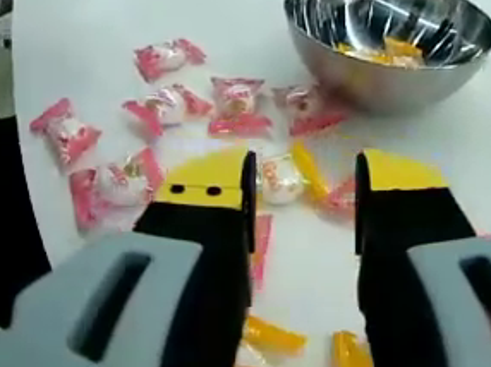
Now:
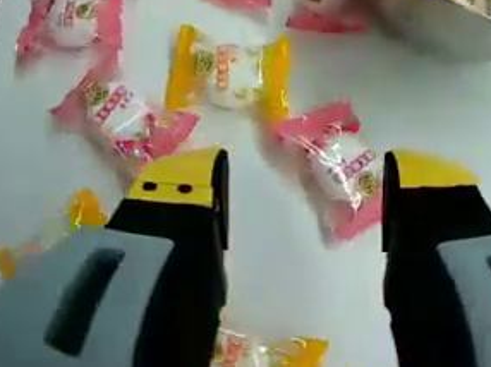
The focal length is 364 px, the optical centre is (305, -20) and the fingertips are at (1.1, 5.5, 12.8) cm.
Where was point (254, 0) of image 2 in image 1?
[258, 125]
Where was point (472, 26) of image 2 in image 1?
[423, 78]
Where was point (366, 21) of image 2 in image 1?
[345, 110]
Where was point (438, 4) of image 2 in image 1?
[395, 72]
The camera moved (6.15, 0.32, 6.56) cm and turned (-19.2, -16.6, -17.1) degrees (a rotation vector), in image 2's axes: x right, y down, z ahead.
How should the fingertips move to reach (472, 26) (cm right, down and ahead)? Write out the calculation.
Match in image 1: (423, 78)
Lens distortion: too large to triangulate
Estimated depth ≈ 15.9 cm
Right of the camera ≈ 8.0 cm
Down from the camera ≈ 2.2 cm
From the fingertips = (right, down, depth) - fingertips = (8.0, 2.2, 15.9) - (1.1, 5.5, 12.8) = (6.9, -3.3, 3.1) cm
If I closed now, would that point be between the fingertips? no
